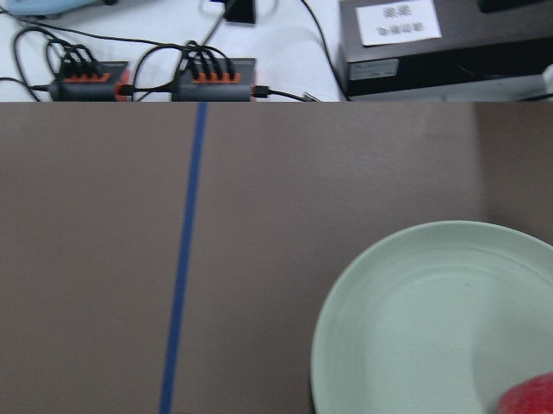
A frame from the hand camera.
Of the surface at (x=467, y=342) and the surface at (x=66, y=160), nearest the camera position is the surface at (x=467, y=342).
Of the surface at (x=354, y=98) and the surface at (x=111, y=254), nearest the camera position is the surface at (x=111, y=254).
The surface at (x=354, y=98) lies at a distance from the surface at (x=543, y=123) of about 20 centimeters.
The surface at (x=66, y=160) lies at a distance from the surface at (x=467, y=342) of about 40 centimeters.
